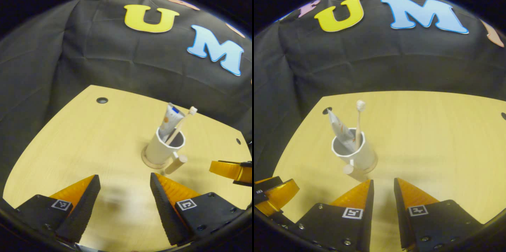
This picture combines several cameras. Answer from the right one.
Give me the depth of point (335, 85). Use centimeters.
approx. 67 centimeters
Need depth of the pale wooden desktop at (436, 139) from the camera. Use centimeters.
approx. 32 centimeters
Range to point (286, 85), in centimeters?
approx. 64 centimeters
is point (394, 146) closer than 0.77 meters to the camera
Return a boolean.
true
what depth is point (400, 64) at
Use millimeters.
approx. 466 millimeters
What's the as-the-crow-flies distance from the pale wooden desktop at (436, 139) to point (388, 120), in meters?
approx. 0.18 meters
